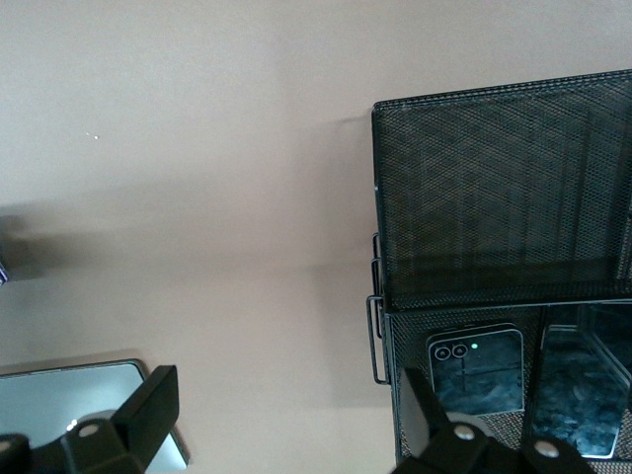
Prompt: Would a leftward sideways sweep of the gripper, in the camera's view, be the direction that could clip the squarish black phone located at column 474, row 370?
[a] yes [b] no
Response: b

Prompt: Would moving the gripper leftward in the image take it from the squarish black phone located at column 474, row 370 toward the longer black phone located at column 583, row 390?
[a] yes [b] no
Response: b

